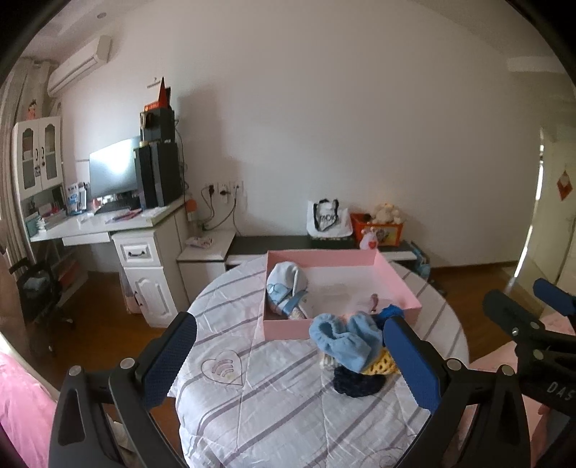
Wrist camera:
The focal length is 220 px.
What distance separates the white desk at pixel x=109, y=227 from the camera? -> 105.1 centimetres.
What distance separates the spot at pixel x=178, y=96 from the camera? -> 122.0 centimetres.
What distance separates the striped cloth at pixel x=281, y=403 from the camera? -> 29.6 centimetres.
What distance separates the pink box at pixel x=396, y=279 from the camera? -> 52.8 centimetres.
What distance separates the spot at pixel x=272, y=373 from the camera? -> 34.7 centimetres.
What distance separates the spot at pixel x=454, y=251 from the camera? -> 186.8 centimetres.
